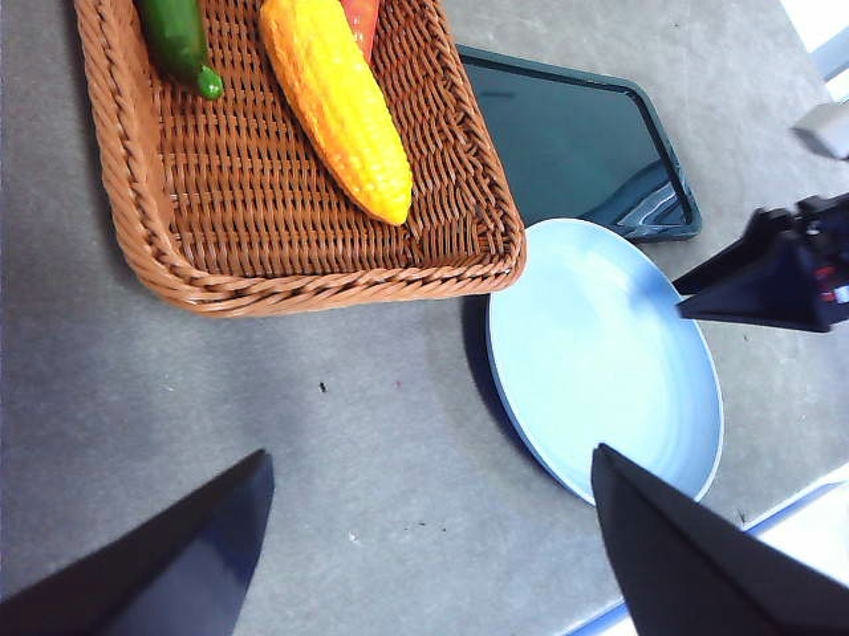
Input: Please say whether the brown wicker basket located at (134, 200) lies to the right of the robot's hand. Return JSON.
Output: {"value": false}
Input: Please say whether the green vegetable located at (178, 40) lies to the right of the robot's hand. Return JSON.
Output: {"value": false}
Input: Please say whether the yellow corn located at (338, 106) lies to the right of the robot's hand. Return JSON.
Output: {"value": false}
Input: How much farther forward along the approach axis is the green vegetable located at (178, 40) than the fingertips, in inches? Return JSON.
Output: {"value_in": 8.4}
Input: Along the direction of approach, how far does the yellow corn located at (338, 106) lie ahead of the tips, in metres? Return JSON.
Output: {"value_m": 0.220}
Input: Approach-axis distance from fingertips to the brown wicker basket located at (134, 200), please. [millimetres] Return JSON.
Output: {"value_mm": 115}
